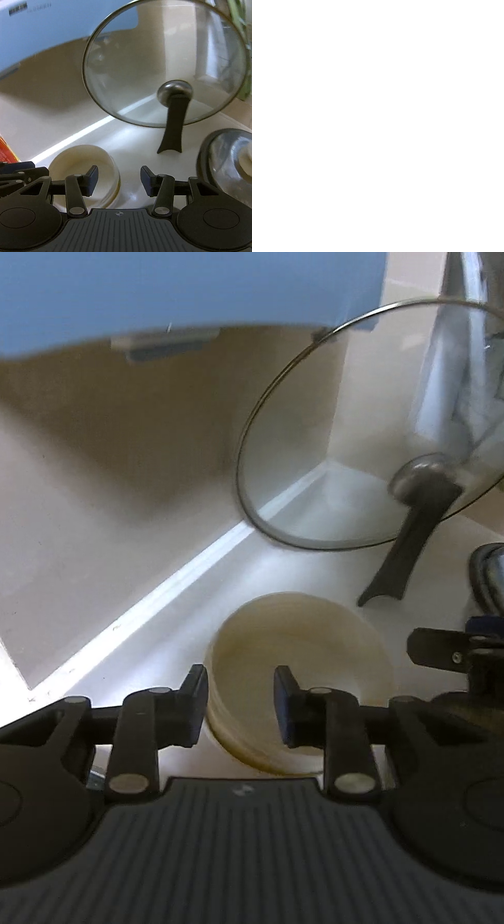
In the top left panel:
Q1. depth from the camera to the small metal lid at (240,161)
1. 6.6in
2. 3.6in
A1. 1.

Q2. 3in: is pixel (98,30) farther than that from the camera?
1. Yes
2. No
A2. 1.

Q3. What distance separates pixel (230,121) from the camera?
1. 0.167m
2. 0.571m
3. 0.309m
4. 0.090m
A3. 3.

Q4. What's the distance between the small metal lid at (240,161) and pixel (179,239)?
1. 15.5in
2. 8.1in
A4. 2.

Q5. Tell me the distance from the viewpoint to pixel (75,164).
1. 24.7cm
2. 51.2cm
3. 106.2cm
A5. 1.

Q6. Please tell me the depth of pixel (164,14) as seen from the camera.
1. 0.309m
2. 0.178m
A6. 1.

